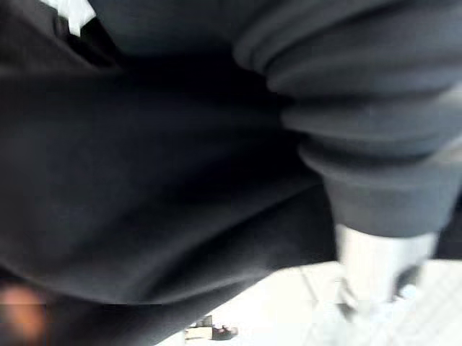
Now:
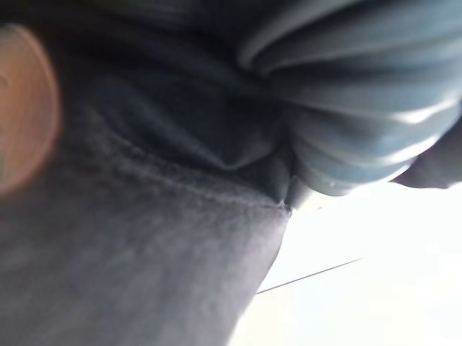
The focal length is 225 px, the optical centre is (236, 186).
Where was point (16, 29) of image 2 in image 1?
out of view
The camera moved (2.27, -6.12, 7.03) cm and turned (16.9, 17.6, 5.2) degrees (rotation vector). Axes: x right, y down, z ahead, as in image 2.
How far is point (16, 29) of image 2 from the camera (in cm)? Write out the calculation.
In image 1: out of view, so can't triangulate
Estimated depth: about 5.2 cm
